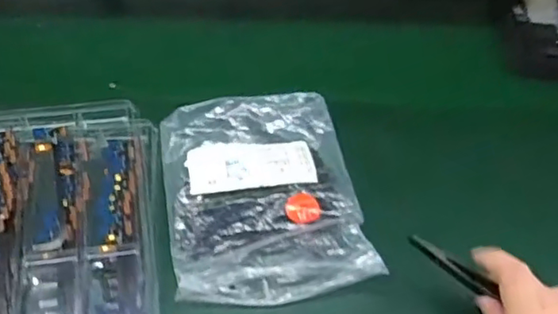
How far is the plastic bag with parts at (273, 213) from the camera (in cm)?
45.7
